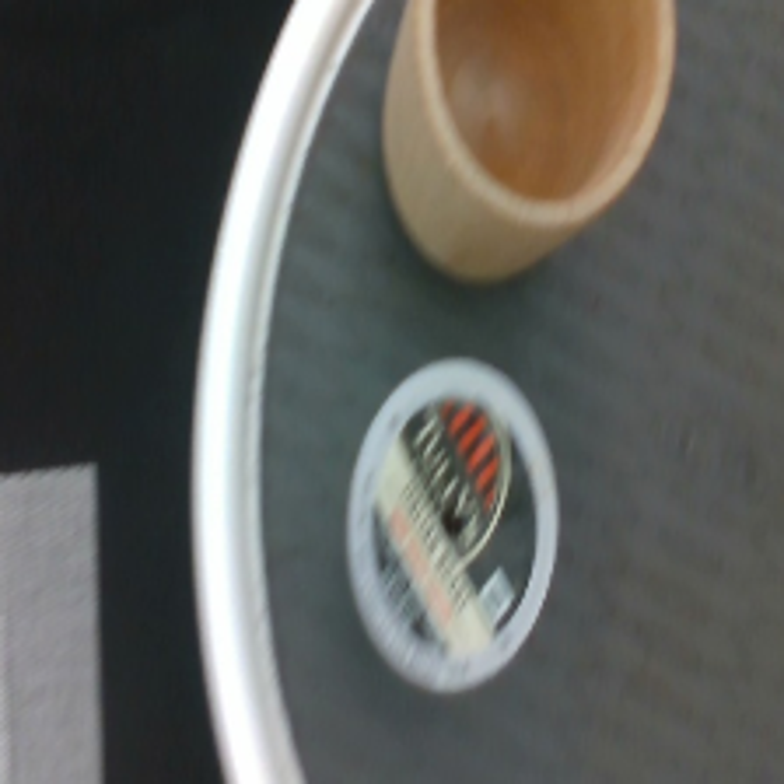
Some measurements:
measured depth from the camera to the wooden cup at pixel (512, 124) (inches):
10
